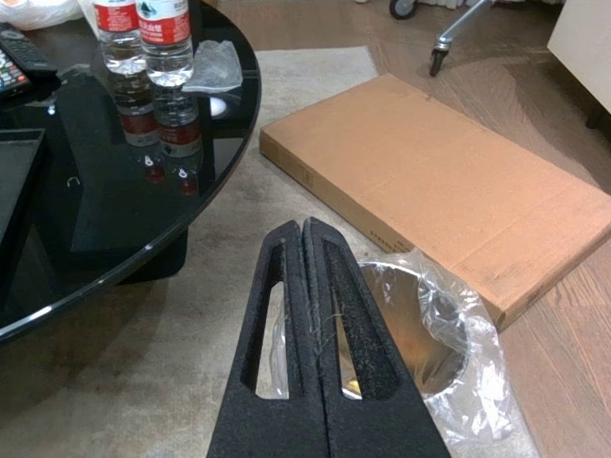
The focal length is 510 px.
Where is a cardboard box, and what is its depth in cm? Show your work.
Pixel: (431, 182)
Edges: (323, 101), (568, 271)
Size in the image = √((568 − 323)² + (271 − 101)²) = 298 px
True size ≈ 69.6 cm
Distance from the camera = focal length × true size / size in the image = 510 × 69.6 / 298 = 119.1 cm
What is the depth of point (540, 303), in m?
1.00
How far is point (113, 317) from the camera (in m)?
0.97
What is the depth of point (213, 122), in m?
0.66
